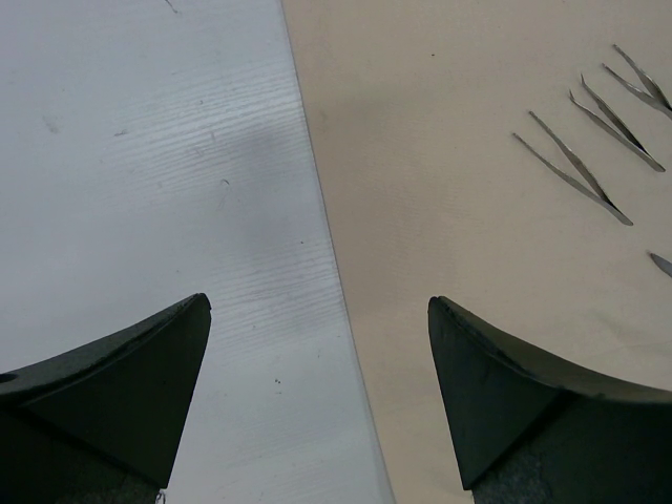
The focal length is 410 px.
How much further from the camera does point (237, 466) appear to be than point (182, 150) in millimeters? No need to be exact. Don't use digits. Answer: Sixty-nine millimetres
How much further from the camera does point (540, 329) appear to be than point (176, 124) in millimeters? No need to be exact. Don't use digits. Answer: Eighty-eight millimetres
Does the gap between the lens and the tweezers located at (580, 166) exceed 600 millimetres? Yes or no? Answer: No
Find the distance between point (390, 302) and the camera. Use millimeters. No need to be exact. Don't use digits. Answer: Three hundred thirty millimetres
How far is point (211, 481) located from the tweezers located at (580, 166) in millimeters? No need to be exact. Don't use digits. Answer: Four hundred millimetres
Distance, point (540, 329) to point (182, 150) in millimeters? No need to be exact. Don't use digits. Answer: Three hundred twenty-five millimetres
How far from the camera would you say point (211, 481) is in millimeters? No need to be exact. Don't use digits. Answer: Three hundred forty-five millimetres
